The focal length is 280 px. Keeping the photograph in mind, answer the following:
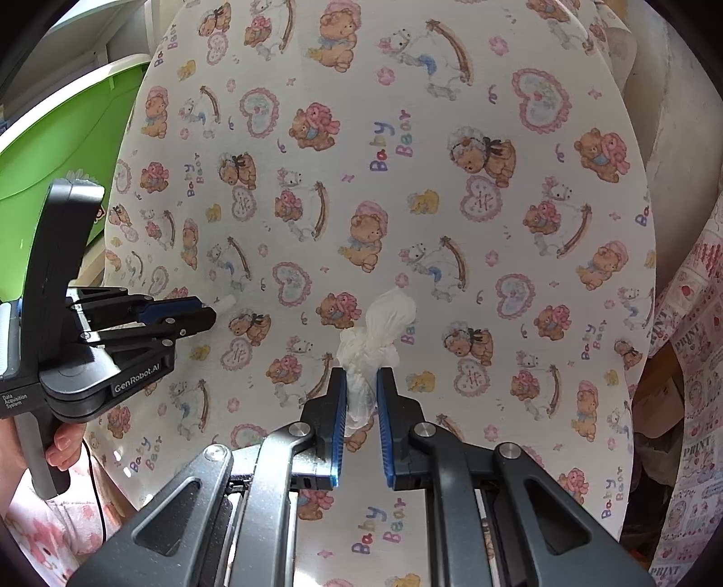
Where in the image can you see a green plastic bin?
(59,149)

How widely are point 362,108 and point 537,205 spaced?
0.116 m

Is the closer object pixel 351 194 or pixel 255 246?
pixel 351 194

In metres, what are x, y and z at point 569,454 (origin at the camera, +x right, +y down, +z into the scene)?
(0.139, 0.101, 0.126)

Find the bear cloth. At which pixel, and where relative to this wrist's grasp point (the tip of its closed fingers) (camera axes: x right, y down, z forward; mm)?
(407,181), offset (26, -108, 20)

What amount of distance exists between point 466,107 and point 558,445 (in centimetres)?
21.2

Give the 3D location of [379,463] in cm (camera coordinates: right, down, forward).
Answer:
(1.0, 9.1, 14.1)

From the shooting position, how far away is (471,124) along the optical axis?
0.116 m

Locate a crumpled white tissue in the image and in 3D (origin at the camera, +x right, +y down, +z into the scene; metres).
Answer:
(380, 334), at (0.009, 0.015, 0.138)

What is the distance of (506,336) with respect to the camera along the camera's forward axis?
0.613 feet

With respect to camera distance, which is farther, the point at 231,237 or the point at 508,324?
the point at 231,237

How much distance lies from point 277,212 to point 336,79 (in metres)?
0.102

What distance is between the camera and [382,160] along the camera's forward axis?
0.476 feet

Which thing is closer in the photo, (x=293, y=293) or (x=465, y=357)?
(x=465, y=357)

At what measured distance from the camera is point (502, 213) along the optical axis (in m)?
0.145

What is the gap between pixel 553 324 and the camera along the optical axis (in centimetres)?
17.9

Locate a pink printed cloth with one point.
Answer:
[696,316]

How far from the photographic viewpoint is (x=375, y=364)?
0.130m

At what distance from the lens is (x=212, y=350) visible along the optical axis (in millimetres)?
194

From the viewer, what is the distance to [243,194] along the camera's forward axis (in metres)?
0.184

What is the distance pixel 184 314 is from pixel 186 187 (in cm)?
11.7
